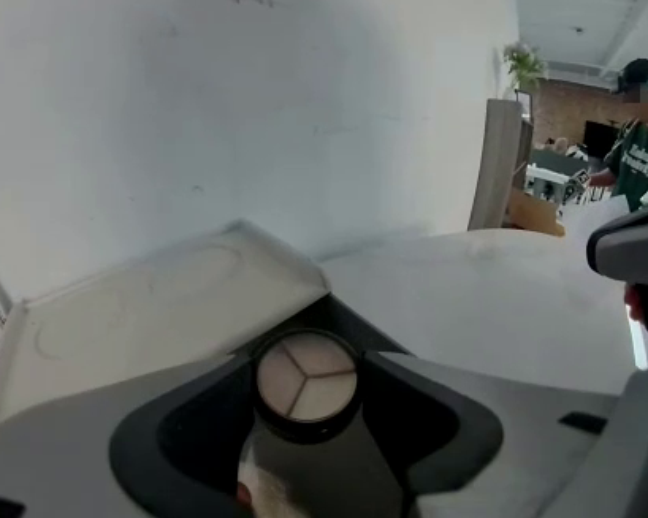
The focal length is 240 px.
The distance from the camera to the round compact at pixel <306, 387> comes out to 9.2 centimeters.
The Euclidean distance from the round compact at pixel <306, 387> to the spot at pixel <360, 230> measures 33.8 centimeters.
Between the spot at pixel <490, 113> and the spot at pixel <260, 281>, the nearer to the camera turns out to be the spot at pixel <260, 281>.
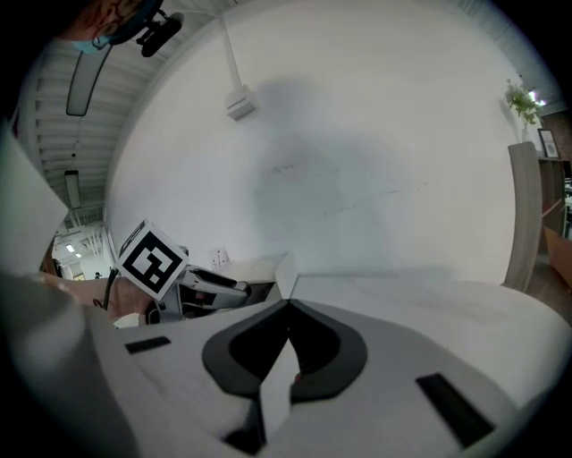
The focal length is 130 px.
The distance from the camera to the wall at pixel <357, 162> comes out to 29.0 centimeters.
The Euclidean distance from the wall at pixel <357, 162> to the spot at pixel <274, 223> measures 27.4 centimeters.
